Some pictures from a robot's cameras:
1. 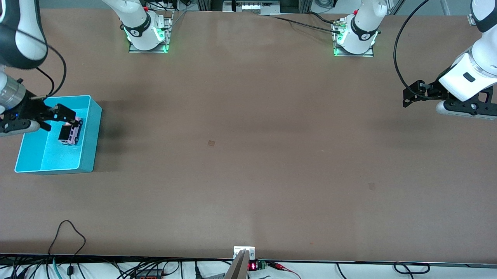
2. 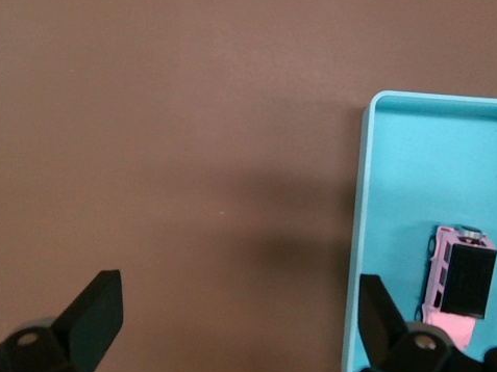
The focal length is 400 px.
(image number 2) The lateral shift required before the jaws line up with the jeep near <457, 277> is 19.3 cm right.
